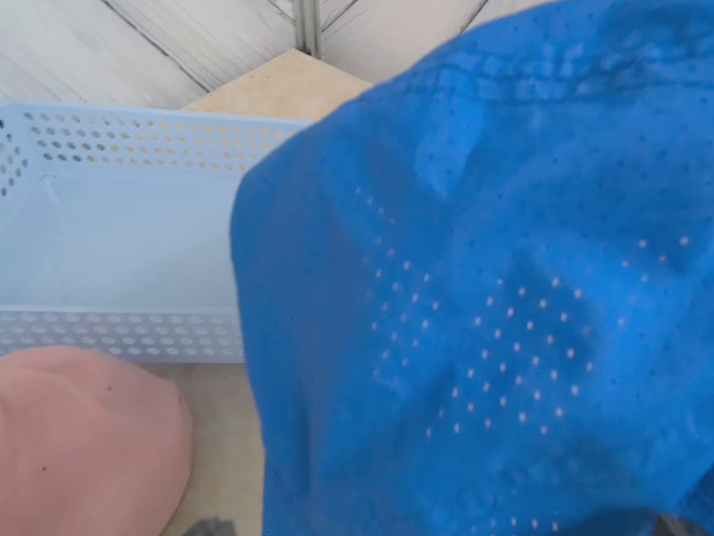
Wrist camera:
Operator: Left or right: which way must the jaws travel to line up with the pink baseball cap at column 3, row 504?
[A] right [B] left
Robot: B
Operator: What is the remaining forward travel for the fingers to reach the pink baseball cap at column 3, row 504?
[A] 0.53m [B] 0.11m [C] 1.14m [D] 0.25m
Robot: B
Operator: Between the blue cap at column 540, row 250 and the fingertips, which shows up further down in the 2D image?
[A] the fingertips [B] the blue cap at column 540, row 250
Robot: A
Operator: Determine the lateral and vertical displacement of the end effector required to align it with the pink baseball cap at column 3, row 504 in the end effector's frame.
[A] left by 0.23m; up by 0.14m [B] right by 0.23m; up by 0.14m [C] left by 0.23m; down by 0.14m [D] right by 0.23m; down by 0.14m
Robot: C
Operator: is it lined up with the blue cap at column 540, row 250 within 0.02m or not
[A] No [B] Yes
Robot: A
